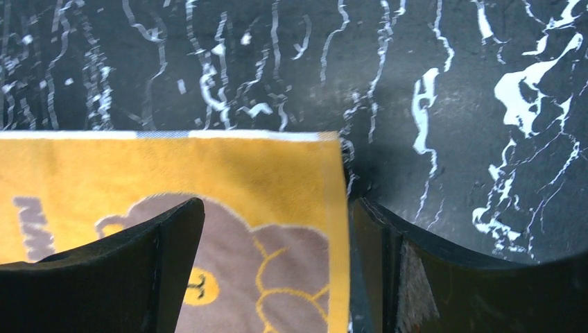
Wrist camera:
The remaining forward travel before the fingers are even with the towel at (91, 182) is 7 centimetres.
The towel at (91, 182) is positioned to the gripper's left.
